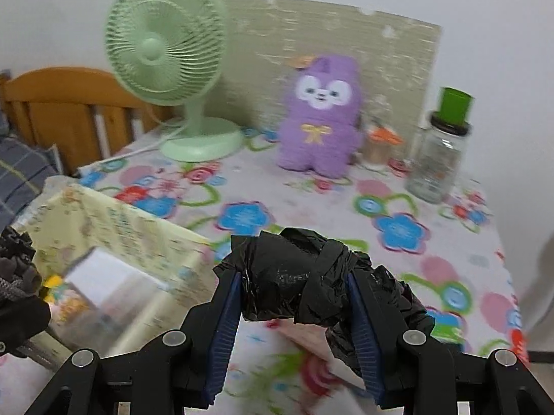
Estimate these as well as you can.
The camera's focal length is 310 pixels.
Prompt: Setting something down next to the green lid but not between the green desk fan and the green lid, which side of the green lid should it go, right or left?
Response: Right.

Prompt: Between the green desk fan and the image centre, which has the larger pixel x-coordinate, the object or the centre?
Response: The centre.

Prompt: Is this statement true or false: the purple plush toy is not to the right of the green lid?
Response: True.

